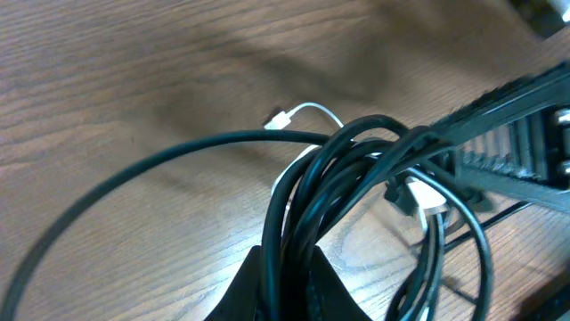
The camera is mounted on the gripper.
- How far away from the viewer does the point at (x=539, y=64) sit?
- 0.367m from the camera.
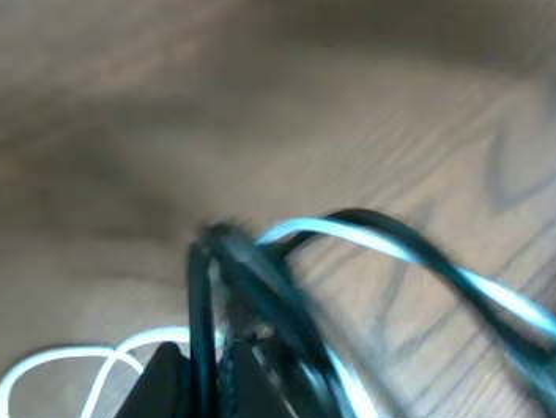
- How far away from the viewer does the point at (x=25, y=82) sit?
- 0.293m from the camera.
